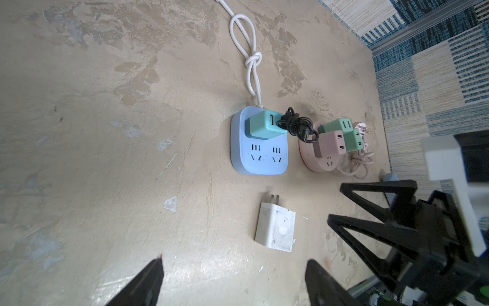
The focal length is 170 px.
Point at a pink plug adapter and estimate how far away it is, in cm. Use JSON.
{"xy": [321, 154], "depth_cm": 35.2}
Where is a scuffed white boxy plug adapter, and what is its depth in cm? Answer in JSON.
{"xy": [275, 225], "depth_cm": 24.8}
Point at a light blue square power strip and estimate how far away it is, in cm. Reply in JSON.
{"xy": [258, 156], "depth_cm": 25.6}
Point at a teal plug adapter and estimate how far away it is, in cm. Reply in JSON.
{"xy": [342, 124], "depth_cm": 33.1}
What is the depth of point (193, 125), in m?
0.23
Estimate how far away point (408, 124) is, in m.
0.61
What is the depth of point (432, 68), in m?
0.58
